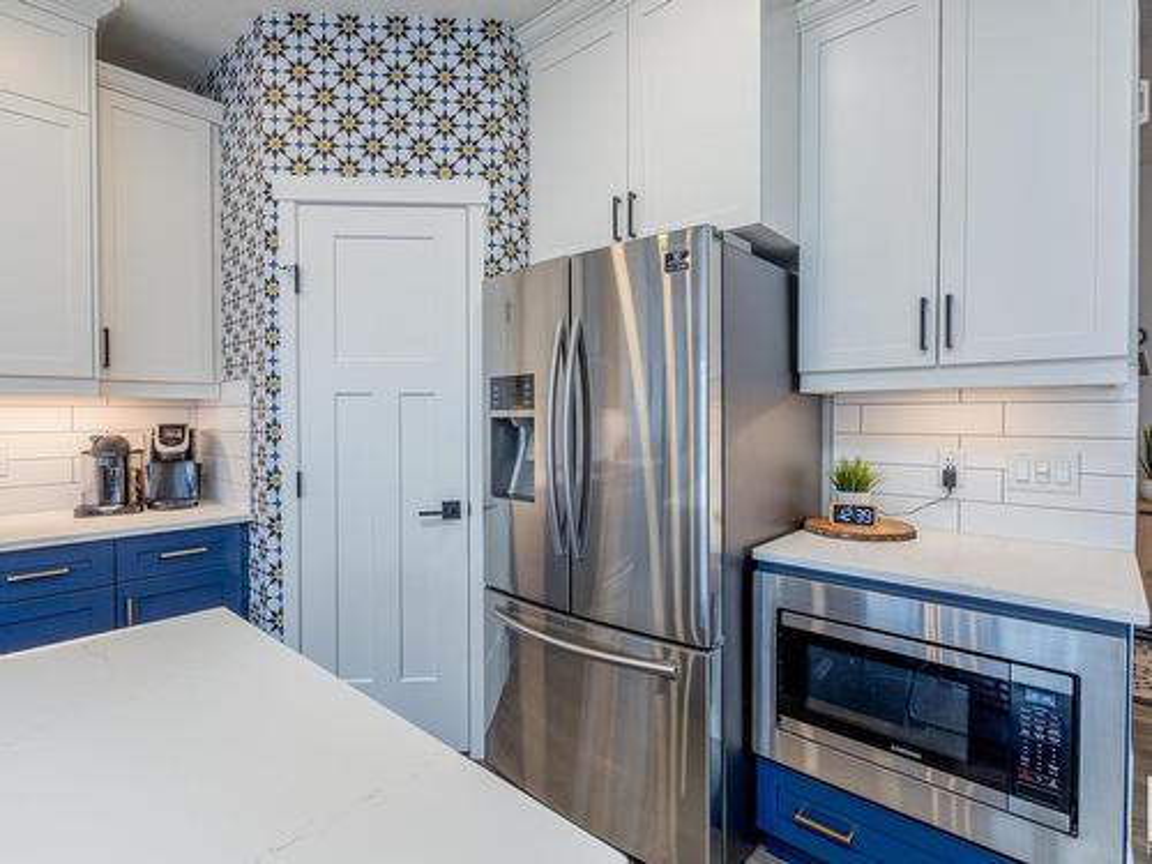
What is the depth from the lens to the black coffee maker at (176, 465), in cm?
264.8
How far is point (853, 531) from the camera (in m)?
1.94
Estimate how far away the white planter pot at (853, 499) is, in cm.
205.1
